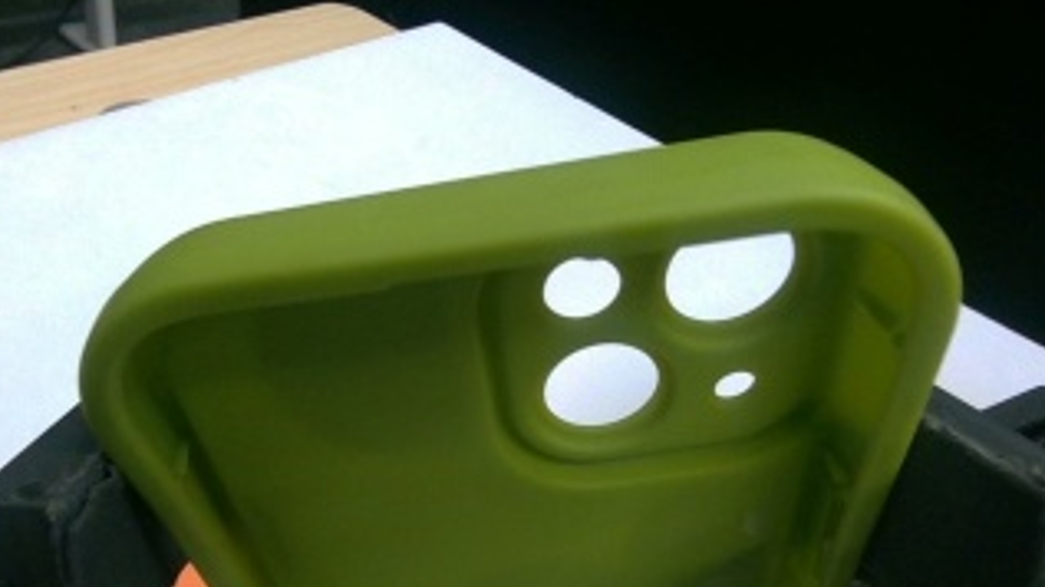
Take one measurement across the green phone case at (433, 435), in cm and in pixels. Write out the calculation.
True size ~ 8.0 cm
Edges: (97, 435), (911, 435)
Size in the image = 911 - 97 = 814 px
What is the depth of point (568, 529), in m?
0.086
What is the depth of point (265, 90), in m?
0.412
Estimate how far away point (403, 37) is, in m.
0.510
